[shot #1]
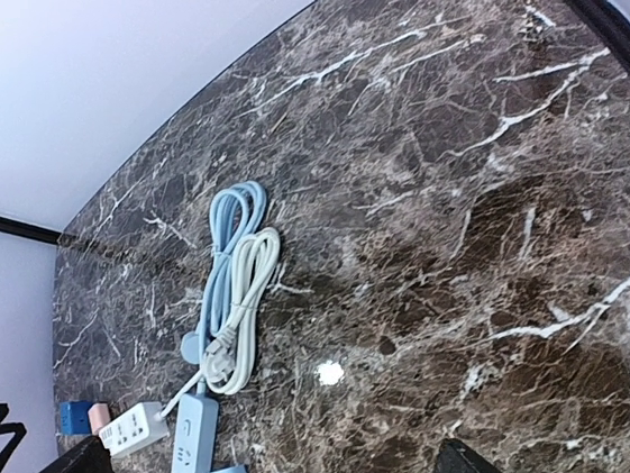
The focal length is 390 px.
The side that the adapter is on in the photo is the left.
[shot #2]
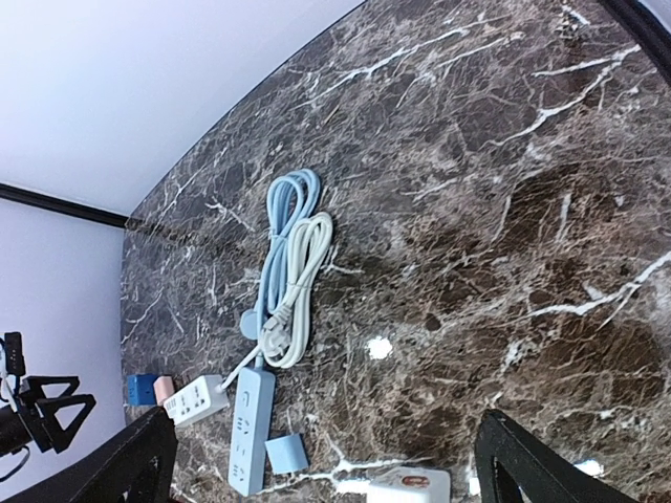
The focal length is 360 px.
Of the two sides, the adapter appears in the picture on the left.
